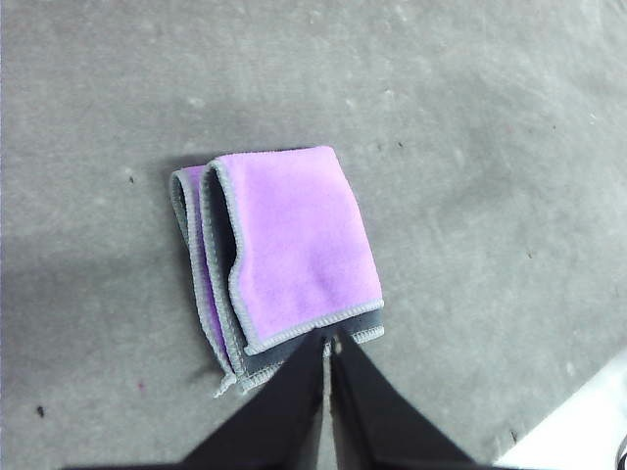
**Question:** Estimate the camera's range to pixel column 340, row 455. Use cm.
**Answer:** 10.2

**Question:** How far into the scene is pixel column 602, row 344, counting from the camera (cm)?
**Answer:** 45.4

**Question:** Is pixel column 535, row 62 further away from the camera than pixel column 483, row 333?
**Answer:** yes

**Question:** Say whether pixel column 545, row 394 sits closer to the lens than pixel column 423, row 330 does.
**Answer:** no

